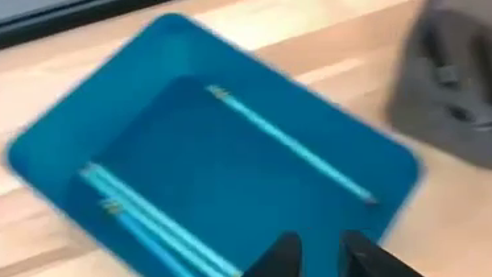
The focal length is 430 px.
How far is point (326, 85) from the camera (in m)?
0.422
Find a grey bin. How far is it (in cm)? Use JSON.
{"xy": [476, 53], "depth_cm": 44.1}
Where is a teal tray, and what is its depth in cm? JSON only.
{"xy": [81, 119], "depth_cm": 34.8}
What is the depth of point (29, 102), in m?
0.401
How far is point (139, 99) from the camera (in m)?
0.392
